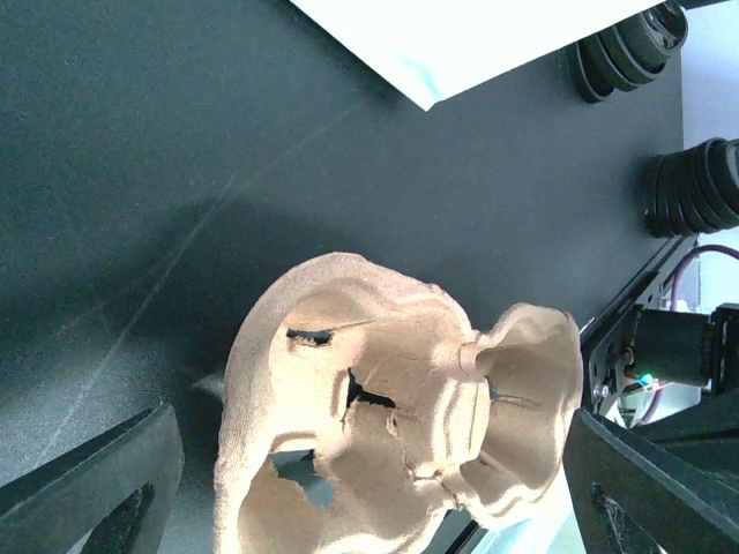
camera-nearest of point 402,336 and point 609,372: Point 402,336.
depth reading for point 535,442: 25.2cm.
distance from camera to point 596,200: 36.9cm.
